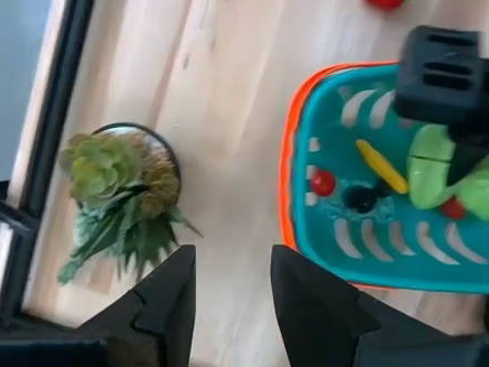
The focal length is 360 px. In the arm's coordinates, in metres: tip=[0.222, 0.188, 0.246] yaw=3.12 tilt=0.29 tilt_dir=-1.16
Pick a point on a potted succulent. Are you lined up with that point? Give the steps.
Potted succulent: pixel (118, 161)
Where the gripper would land: (249, 198)
Gap right in the image: about -0.109 m
Gap up in the image: about 0.037 m
Image right, in the arm's axes = (cos(yaw), sin(yaw)) = (cos(3.12), sin(3.12)) = (-1.000, 0.022)
Image up, in the arm's axes = (-sin(yaw), cos(yaw)) = (-0.022, -1.000)
Move = gap right * image right + gap up * image up = -0.109 * (-1.000, 0.022) + 0.037 * (-0.022, -1.000) = (0.108, -0.039) m
Goal = tip + move = (0.222, 0.188) + (0.108, -0.039) = (0.330, 0.149) m
Distance to move = sqrt(0.108^2 + (-0.039)^2) = 0.115 m
Lined up (within 0.02 m)? 0.115 >= 0.02, so no
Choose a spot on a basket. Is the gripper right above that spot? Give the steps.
Basket: pixel (397, 247)
Where the gripper would land: (249, 198)
Gap right in the image: about 0.140 m
Gap up in the image: about -0.044 m
Image right, in the arm's axes = (cos(yaw), sin(yaw)) = (cos(3.12), sin(3.12)) = (-1.000, 0.022)
Image up, in the arm's axes = (-sin(yaw), cos(yaw)) = (-0.022, -1.000)
Move = gap right * image right + gap up * image up = 0.140 * (-1.000, 0.022) + (-0.044) * (-0.022, -1.000) = (-0.139, 0.047) m
Goal = tip + move = (0.222, 0.188) + (-0.139, 0.047) = (0.083, 0.235) m
Distance to move = sqrt((-0.139)^2 + 0.047^2) = 0.147 m
Lined up (within 0.02 m)? 0.147 >= 0.02, so no
